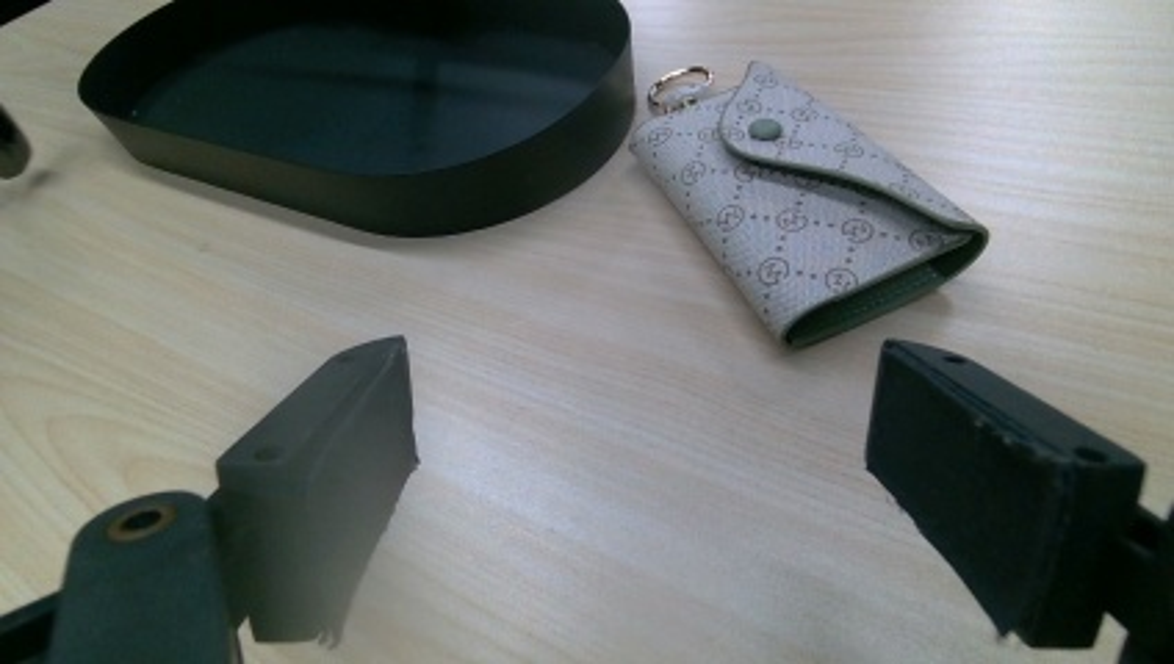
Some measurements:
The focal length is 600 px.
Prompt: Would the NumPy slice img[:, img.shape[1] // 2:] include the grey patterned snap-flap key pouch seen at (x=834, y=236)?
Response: yes

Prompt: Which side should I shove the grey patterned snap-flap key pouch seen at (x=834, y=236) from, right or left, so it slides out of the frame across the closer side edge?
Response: left

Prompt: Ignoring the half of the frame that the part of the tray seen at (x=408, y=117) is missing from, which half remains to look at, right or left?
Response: left

